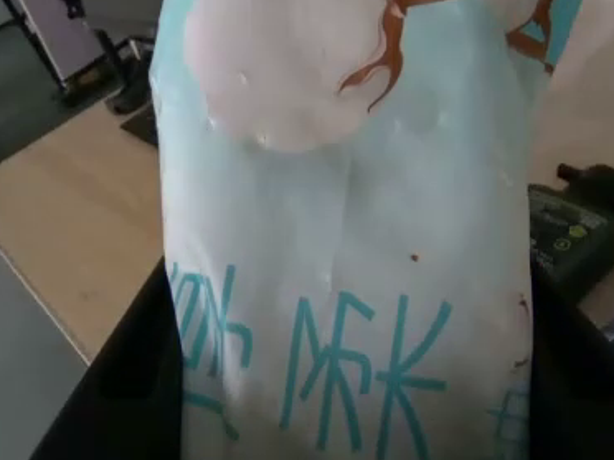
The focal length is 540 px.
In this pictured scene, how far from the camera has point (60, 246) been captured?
465 mm

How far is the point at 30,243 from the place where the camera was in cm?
49.1

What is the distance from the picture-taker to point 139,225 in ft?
1.47

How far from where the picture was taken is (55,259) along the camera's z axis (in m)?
0.45

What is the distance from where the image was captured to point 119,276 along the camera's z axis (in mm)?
403

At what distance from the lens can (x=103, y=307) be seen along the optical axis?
0.38 metres
